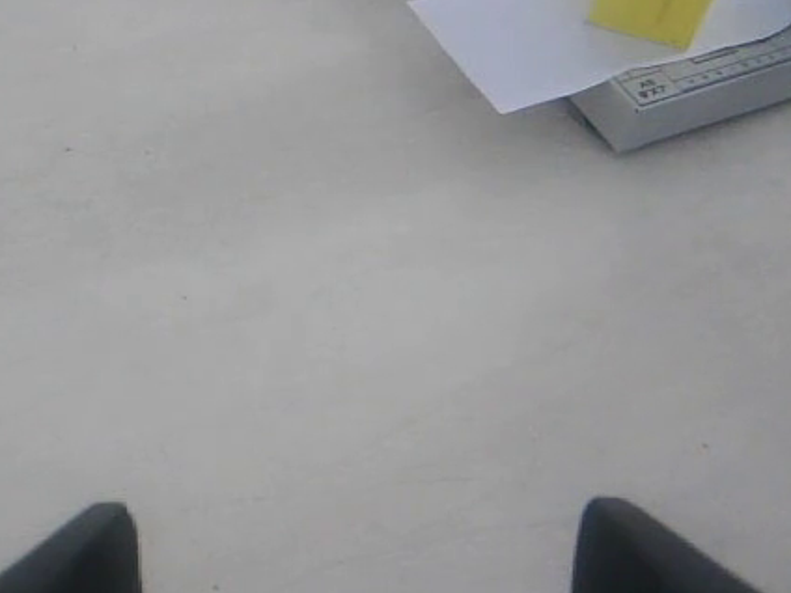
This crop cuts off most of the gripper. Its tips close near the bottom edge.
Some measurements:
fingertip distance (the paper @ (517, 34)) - 44.5 cm
